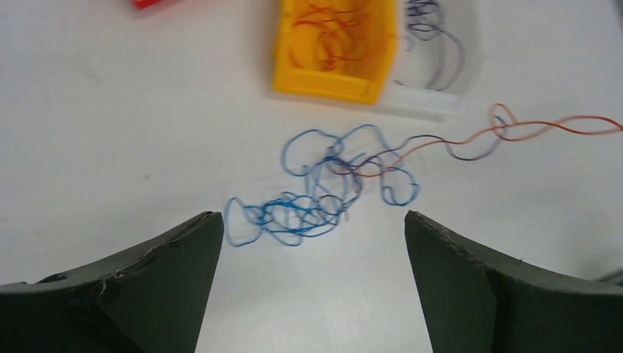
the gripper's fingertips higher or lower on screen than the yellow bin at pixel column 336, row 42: lower
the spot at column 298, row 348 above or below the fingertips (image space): below
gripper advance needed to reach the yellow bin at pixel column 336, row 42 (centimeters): 30.5
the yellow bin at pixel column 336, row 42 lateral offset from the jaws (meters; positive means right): +0.028
